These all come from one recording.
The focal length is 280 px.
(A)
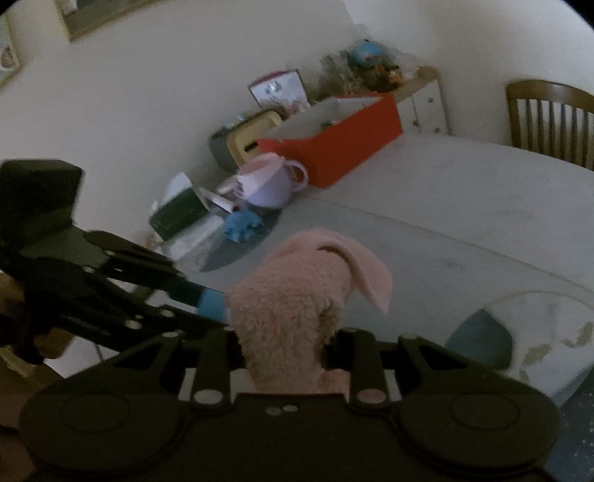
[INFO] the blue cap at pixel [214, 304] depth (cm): 18
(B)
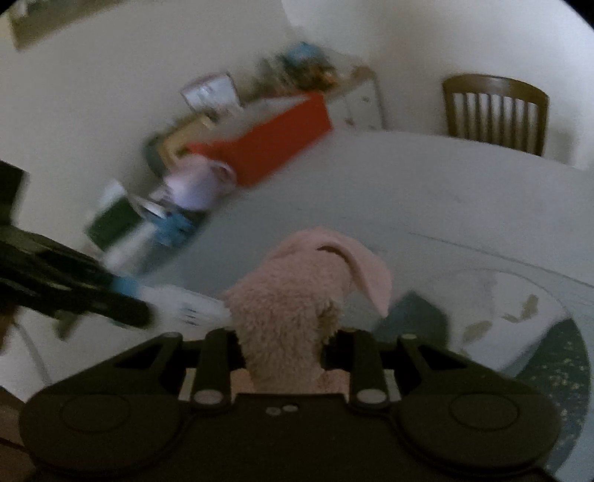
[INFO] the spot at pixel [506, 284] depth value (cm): 23
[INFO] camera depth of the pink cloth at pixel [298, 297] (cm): 9
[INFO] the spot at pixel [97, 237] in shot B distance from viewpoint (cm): 58
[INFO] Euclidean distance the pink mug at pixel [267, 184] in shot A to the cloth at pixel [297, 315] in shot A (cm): 42
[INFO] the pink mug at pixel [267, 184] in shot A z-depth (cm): 49
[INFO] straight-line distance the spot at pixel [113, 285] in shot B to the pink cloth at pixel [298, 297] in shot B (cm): 16
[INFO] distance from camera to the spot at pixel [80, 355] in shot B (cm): 35
